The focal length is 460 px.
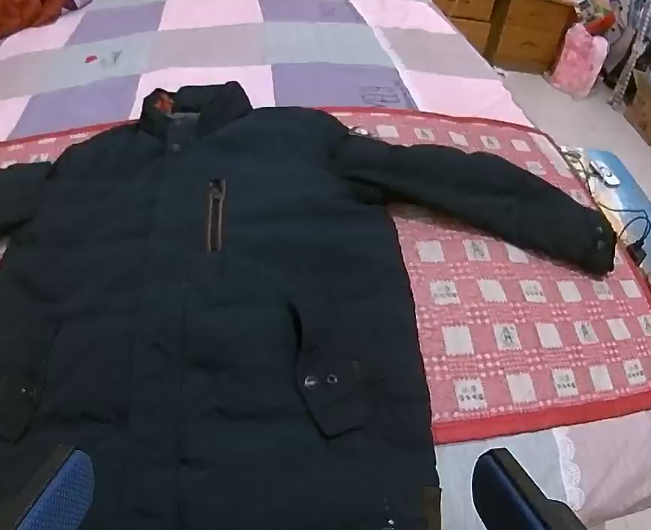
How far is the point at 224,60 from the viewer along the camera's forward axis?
1.106 metres

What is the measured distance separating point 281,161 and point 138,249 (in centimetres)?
28.9

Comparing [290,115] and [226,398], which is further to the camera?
[290,115]

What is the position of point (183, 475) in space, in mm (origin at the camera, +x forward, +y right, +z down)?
(442, -154, 228)

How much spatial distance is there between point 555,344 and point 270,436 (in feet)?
1.505

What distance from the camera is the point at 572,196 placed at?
2.916 feet

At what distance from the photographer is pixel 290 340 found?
22.23 inches

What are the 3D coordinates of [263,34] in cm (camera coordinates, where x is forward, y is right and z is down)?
(121.9, -16.7, -68.4)

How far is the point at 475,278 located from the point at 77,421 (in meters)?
0.611

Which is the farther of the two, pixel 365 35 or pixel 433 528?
pixel 365 35

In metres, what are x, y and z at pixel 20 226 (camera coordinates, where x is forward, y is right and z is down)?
(0.672, -0.530, -0.083)

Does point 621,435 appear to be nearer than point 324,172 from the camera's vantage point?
Yes

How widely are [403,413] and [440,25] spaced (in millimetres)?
1393

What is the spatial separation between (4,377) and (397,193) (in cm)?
66.0

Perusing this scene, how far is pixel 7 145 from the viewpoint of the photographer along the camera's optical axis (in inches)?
33.69

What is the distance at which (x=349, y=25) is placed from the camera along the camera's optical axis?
130.5 cm

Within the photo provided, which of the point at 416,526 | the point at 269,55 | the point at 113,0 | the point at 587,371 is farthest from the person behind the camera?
the point at 113,0

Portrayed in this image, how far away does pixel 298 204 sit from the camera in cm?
71.4

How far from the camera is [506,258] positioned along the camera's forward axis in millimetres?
740

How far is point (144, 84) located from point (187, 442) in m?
0.909

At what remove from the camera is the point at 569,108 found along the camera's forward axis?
7.078ft

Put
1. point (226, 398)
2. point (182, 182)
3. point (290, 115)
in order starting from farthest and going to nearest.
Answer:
point (290, 115), point (182, 182), point (226, 398)

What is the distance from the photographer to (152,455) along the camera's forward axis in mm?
452
